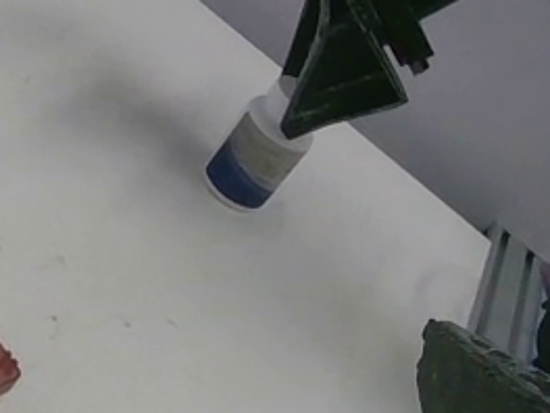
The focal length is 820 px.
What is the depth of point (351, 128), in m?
0.751
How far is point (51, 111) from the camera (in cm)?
52.9
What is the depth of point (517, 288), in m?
0.712
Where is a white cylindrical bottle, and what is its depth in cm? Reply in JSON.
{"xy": [255, 159], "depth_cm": 53.5}
